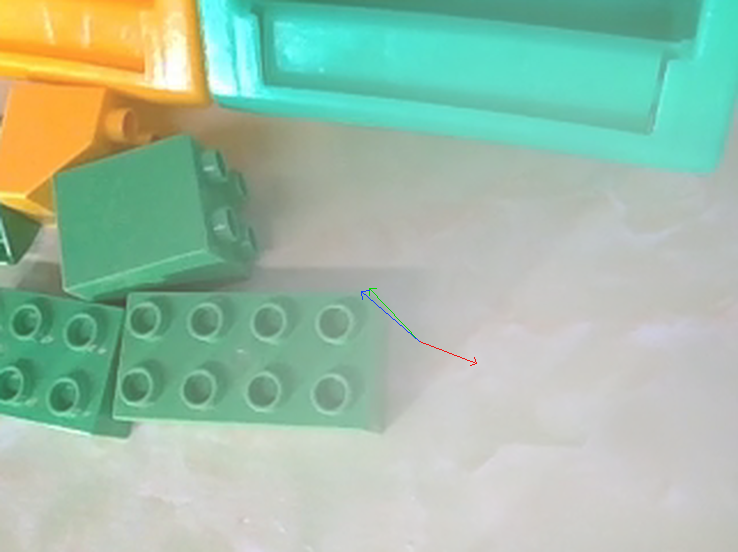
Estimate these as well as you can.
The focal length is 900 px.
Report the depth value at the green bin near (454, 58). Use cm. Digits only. 20.1
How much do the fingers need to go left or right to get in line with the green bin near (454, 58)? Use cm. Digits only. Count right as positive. 2.3
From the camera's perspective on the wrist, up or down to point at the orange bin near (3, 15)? up
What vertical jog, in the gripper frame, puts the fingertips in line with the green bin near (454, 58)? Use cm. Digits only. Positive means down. -1.1
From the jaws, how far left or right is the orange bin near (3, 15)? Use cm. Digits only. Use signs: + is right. -9.2
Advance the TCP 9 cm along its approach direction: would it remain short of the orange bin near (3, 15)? yes
